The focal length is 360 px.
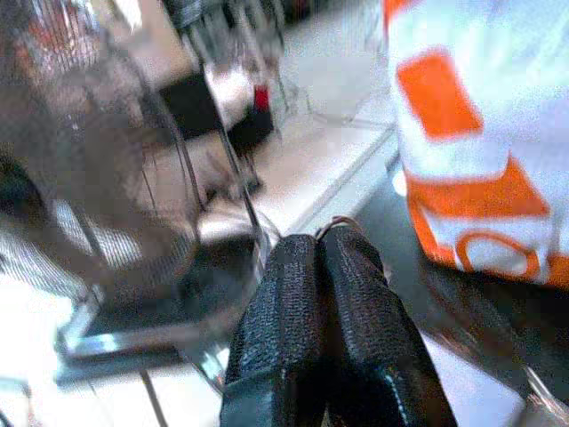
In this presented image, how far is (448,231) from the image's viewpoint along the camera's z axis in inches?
10.62

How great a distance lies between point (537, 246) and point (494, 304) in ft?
0.217

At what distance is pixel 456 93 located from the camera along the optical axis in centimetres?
20.5

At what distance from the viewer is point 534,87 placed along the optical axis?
0.566ft

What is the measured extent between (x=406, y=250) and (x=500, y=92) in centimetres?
18.1

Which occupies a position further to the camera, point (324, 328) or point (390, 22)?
point (390, 22)

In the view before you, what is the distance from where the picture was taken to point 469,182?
22.9 centimetres

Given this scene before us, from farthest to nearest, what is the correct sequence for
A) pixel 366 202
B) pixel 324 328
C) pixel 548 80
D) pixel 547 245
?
pixel 366 202
pixel 547 245
pixel 548 80
pixel 324 328

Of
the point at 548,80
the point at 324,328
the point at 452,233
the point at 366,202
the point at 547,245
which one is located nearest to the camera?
the point at 324,328

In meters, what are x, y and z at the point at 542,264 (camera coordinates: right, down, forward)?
(0.163, 0.035, 0.226)

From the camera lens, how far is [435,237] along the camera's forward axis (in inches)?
11.35

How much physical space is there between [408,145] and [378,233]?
12.9cm

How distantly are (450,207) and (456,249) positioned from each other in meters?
0.038

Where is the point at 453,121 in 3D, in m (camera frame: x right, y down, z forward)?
(0.101, -0.053, 0.215)

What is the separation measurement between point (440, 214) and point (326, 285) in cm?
22.2

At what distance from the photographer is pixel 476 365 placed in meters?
0.240

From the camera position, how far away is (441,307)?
282 mm

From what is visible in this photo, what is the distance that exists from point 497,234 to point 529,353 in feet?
0.264

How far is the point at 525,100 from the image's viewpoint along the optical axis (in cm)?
17.8

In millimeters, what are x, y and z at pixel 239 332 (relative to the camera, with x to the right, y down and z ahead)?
(-8, 22, 64)

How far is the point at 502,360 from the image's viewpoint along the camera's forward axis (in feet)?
0.778

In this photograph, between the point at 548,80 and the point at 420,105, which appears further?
the point at 420,105

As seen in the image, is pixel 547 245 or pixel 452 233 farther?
pixel 452 233
